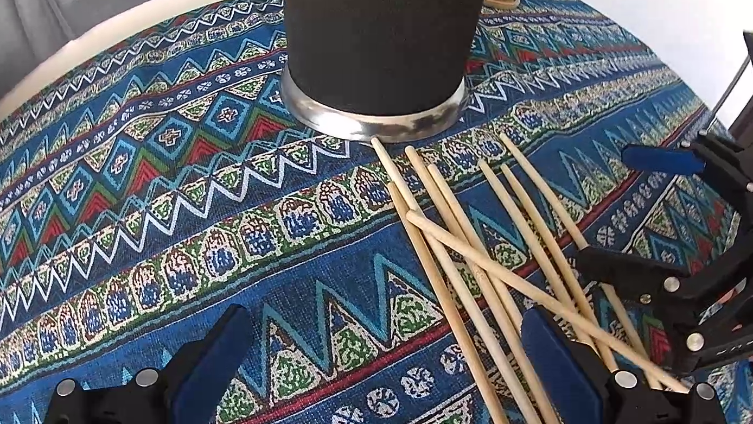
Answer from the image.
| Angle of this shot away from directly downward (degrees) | 33 degrees |
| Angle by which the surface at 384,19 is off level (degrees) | 88 degrees |
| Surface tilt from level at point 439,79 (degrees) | 88 degrees |
